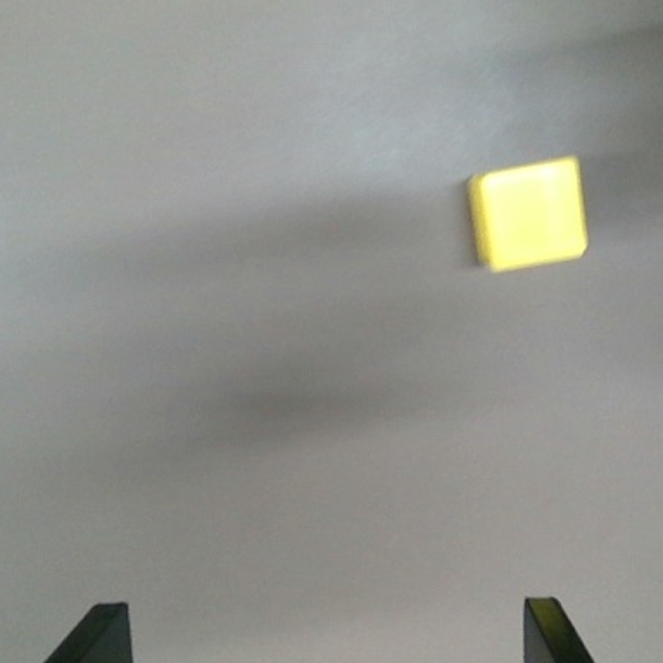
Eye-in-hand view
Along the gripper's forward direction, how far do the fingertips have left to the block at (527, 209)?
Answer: about 202 millimeters
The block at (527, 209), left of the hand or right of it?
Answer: right
